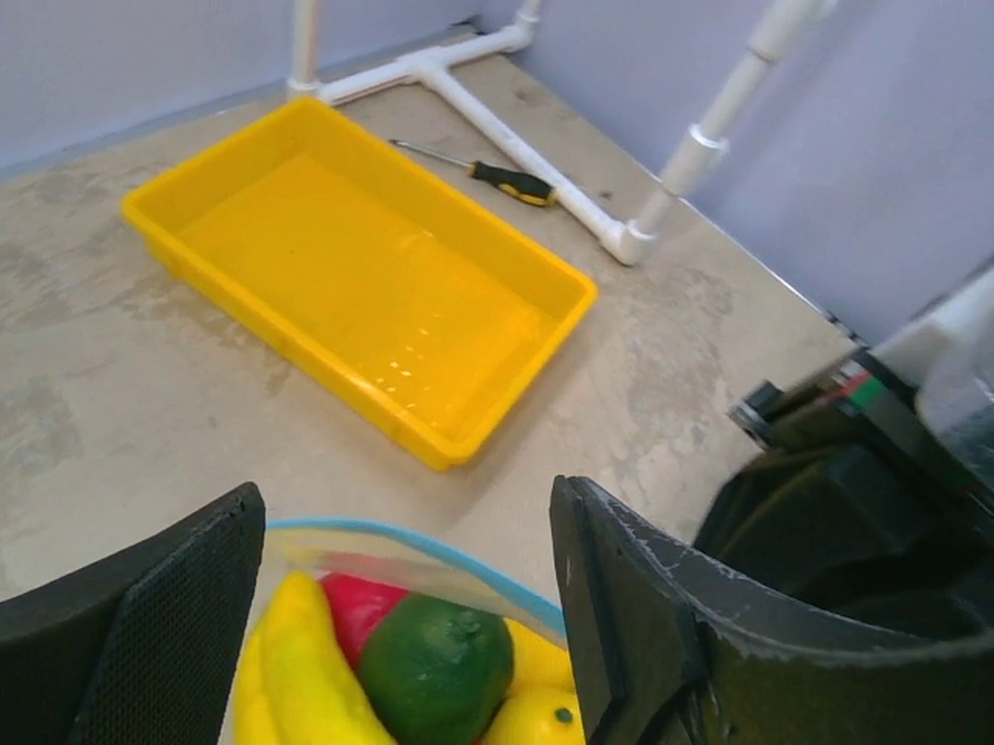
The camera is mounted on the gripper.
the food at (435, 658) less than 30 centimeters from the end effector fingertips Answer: Yes
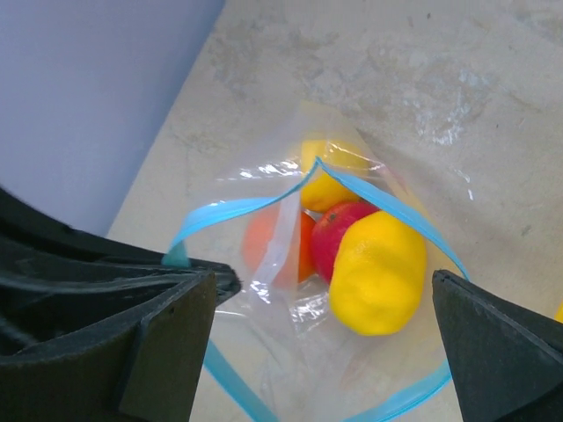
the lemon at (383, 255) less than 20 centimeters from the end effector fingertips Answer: Yes
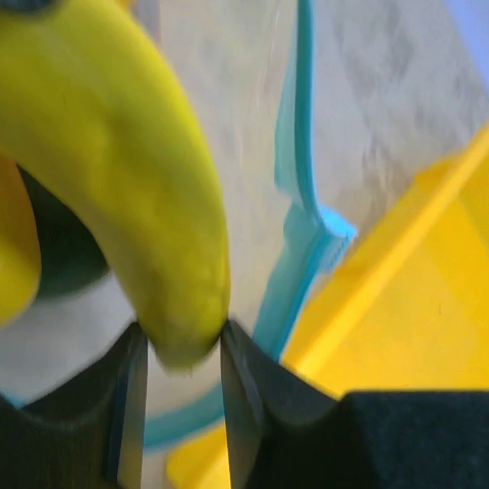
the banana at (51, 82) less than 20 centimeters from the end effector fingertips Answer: Yes
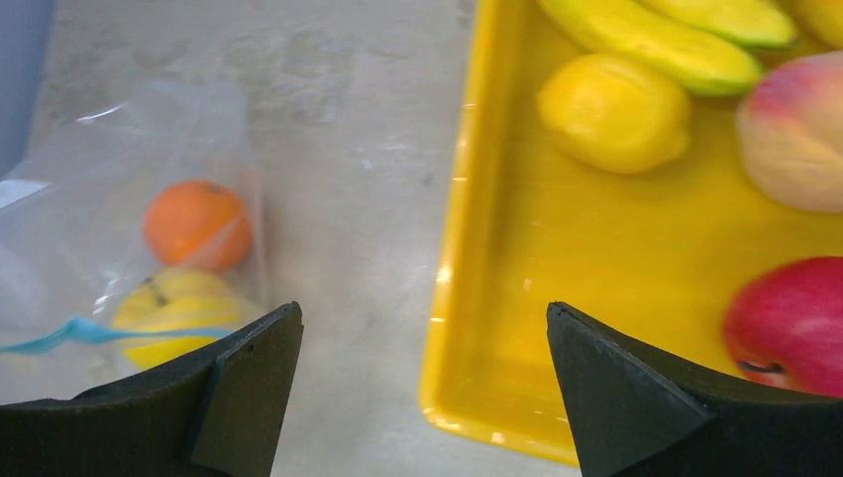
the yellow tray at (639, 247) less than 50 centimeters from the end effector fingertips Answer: Yes
